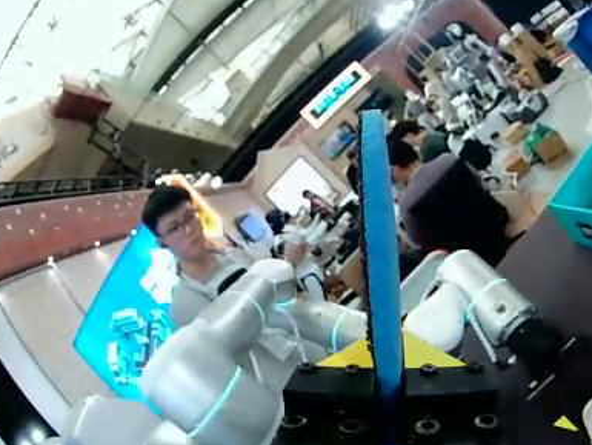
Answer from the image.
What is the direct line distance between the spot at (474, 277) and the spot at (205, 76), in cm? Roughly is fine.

roughly 703 centimeters

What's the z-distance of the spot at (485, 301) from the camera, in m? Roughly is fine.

Approximately 0.44 meters.

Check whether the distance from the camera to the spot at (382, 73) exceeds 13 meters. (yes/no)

no

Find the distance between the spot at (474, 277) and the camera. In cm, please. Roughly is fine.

Roughly 48 centimeters.

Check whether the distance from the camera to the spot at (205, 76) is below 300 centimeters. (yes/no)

no

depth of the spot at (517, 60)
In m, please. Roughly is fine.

The spot at (517, 60) sits about 3.74 meters away.

